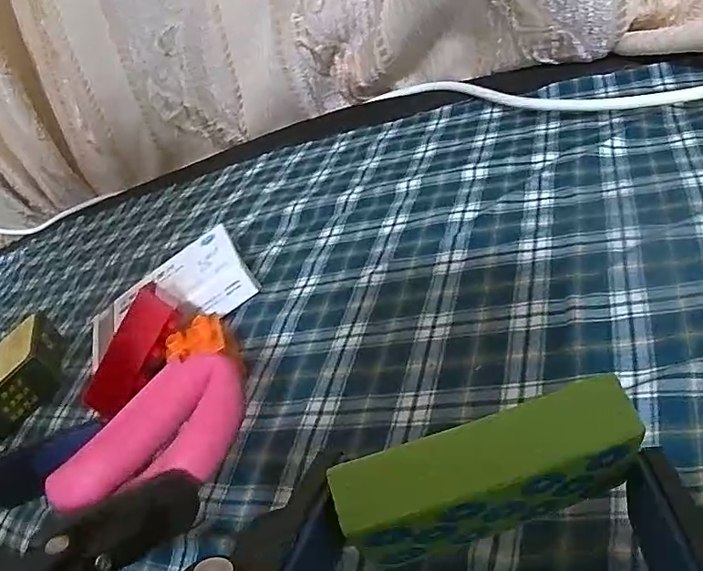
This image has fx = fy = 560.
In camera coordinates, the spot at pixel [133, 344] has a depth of 10 inches.
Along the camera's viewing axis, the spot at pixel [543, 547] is 5 inches out.
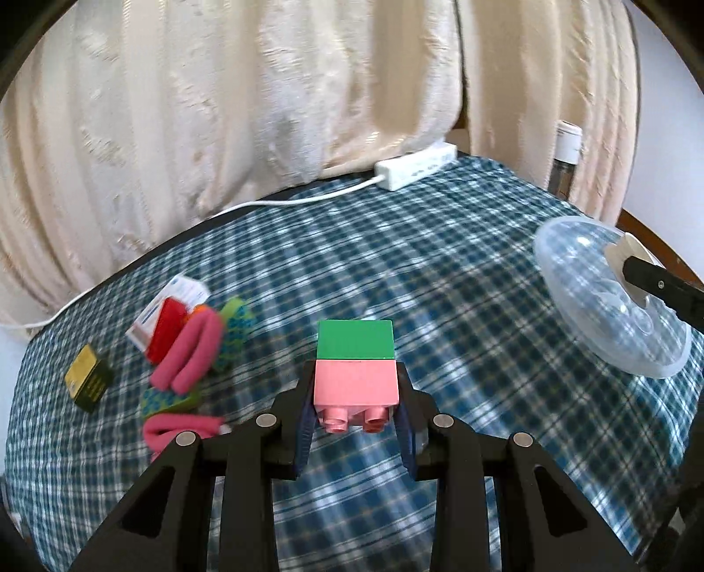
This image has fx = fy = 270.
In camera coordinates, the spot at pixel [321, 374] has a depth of 4 inches.
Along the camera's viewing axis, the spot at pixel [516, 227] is 11 inches out.
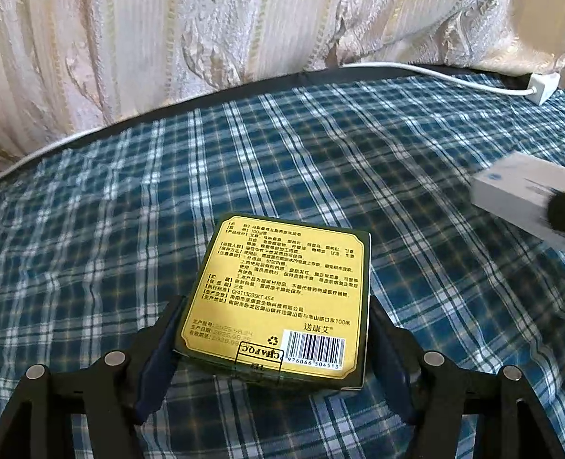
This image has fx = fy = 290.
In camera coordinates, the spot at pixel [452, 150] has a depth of 8 inches.
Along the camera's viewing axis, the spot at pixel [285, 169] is 8 inches out.
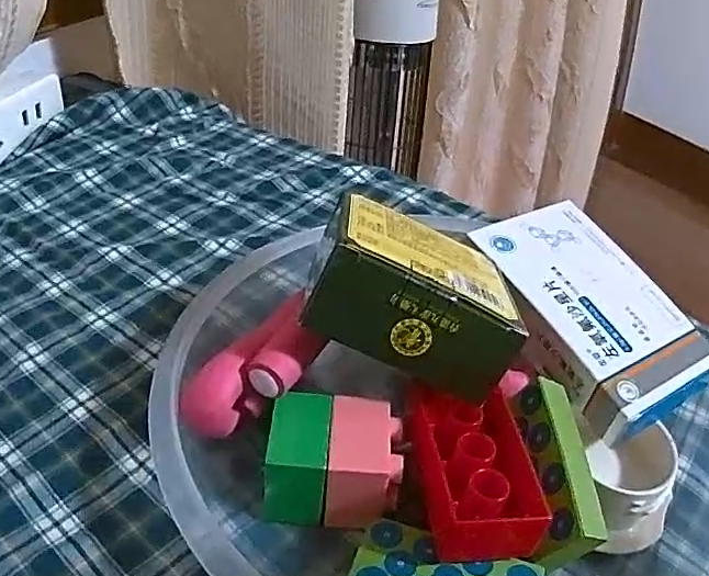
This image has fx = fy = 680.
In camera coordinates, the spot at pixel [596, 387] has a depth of 9 inches.
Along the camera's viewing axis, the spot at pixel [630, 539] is 9 inches out.
